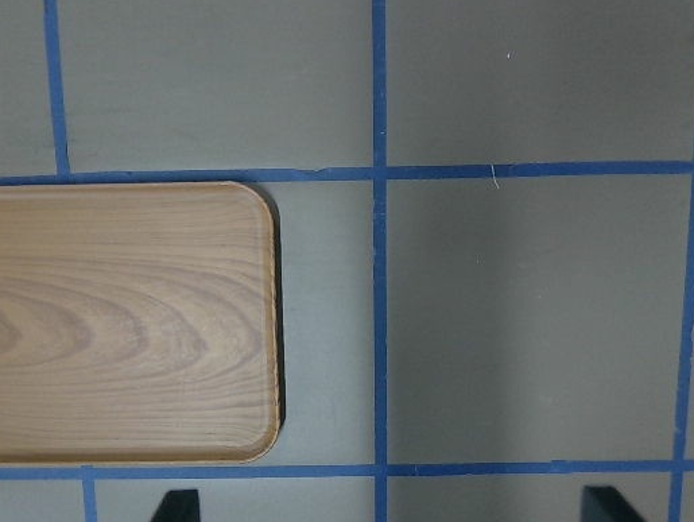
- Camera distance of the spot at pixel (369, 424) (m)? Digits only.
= 0.504
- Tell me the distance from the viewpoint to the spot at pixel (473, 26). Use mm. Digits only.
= 466
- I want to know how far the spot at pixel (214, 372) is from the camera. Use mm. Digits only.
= 498
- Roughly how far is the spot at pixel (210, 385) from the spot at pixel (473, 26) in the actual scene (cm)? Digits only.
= 34.2
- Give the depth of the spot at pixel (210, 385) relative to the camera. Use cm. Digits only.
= 49.9
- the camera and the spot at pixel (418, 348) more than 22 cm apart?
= yes
